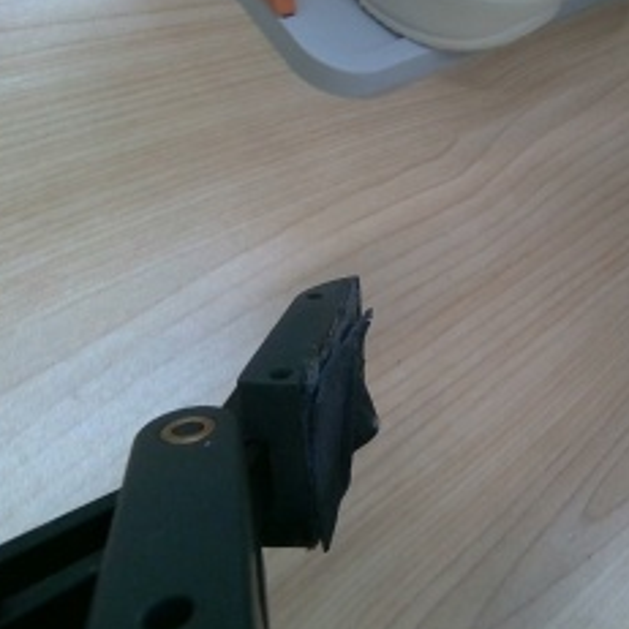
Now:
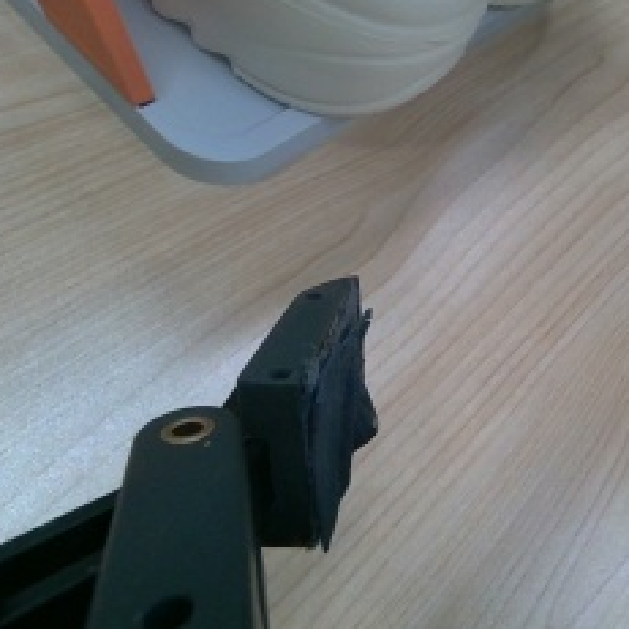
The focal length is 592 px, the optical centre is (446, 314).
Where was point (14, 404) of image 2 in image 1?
[159, 236]
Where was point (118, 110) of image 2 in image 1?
[260, 21]
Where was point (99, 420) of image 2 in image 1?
[223, 262]
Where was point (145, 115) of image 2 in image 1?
[286, 25]
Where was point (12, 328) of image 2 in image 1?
[161, 177]
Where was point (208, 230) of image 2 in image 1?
[324, 129]
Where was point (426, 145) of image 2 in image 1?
[513, 93]
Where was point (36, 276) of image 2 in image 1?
[184, 141]
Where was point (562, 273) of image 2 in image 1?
[625, 219]
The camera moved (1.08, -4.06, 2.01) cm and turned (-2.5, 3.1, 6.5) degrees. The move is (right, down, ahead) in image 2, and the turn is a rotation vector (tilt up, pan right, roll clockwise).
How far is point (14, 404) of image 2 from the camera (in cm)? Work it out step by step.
Same point in image 1: (159, 236)
Lens distortion: small
With the camera's turn undone = (159, 236) rotated by (2.5, -3.1, -6.5) degrees = (108, 243)
Disparity in y = 243 - 404 = -161 px
Pixels from centre = 243 - 314 = -71 px
Depth = (focal length * move down - pixels from centre * move ahead) / disparity = (592 * (-4.06) - (-71) * 2.01) / (-161) = (-2403.52 - (-142.71)) / (-161) = -2260.81 / (-161) = 14.0 cm
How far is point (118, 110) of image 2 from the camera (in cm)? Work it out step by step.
Same point in image 1: (260, 21)
Lens distortion: small
With the camera's turn undone = (260, 21) rotated by (2.5, -3.1, -6.5) degrees = (184, 8)
Disparity in y = 8 - 110 = -102 px
Pixels from centre = 8 - 314 = -306 px
Depth = (focal length * move down - pixels from centre * move ahead) / disparity = (592 * (-4.06) - (-306) * 2.01) / (-102) = (-2403.52 - (-615.06)) / (-102) = -1788.46 / (-102) = 17.5 cm
